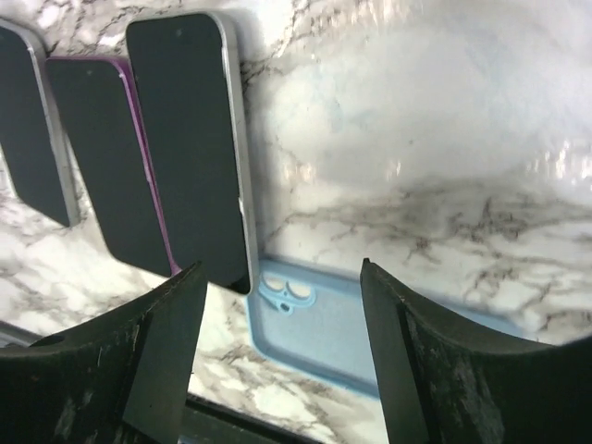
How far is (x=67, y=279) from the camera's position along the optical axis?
0.354 meters

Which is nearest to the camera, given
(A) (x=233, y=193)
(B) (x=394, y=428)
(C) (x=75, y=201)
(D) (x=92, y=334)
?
(D) (x=92, y=334)

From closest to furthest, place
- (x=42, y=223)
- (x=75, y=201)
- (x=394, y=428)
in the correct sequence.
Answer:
(x=394, y=428) → (x=75, y=201) → (x=42, y=223)

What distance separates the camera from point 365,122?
0.157 m

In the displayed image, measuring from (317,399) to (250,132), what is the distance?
0.193m

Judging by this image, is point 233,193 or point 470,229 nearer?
point 470,229

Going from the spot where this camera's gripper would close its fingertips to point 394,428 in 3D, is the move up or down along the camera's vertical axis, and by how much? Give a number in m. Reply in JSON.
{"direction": "down", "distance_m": 0.038}

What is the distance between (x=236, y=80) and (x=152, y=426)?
0.451 ft

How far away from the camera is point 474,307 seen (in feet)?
0.568

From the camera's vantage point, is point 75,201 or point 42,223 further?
point 42,223

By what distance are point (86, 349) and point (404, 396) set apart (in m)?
0.073

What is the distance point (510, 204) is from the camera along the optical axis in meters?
0.146

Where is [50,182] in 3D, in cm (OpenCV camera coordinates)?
(-18.8, -3.1, 27.2)

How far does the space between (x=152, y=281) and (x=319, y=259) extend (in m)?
0.156

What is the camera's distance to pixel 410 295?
0.344 feet

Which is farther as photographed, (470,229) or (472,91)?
(470,229)

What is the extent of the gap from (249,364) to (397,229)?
173 mm

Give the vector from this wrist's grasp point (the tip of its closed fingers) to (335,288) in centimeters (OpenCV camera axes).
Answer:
(2.7, 1.6, 5.3)

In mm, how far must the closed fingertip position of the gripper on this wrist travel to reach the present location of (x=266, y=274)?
71

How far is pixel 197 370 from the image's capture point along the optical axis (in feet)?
1.051

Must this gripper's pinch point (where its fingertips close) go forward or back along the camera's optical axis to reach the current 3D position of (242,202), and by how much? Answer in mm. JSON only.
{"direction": "forward", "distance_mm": 35}

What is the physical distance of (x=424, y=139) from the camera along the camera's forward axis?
14.9 cm

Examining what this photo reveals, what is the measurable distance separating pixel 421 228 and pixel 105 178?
200mm

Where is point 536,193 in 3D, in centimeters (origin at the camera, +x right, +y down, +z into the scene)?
(9.2, -1.2, 14.0)

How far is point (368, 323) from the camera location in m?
0.132

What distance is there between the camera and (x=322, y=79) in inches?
6.16

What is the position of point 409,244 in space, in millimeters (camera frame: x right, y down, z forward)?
(53, 10, 174)
